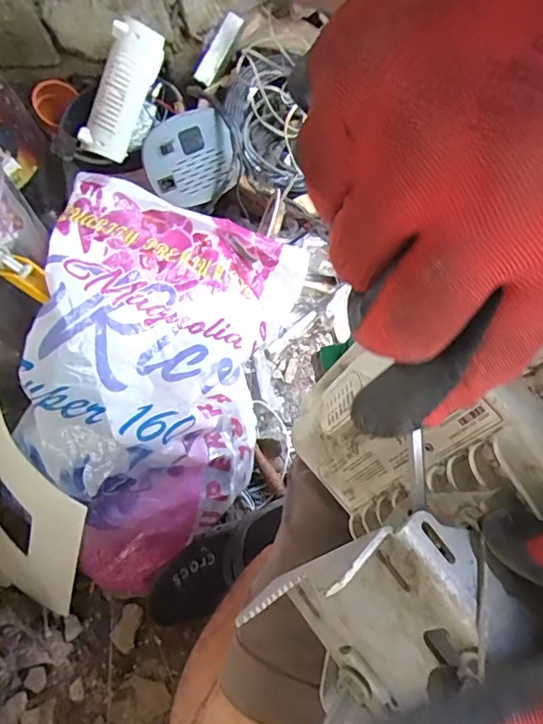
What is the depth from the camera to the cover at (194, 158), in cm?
86.6
